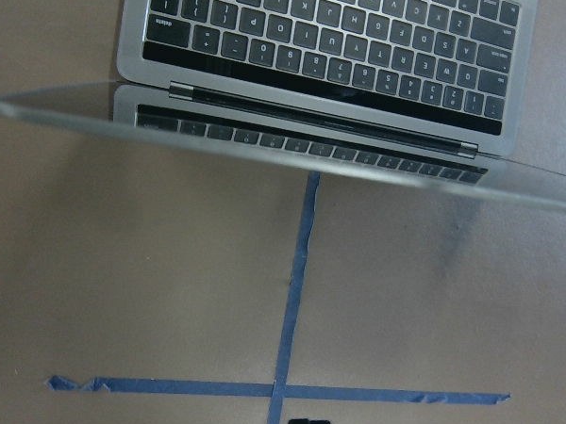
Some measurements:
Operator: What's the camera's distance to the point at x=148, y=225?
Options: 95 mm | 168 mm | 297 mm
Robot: 297 mm
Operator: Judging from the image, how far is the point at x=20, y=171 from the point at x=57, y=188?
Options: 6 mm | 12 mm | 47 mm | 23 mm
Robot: 23 mm
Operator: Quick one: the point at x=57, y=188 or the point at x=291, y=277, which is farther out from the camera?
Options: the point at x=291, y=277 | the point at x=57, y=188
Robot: the point at x=291, y=277
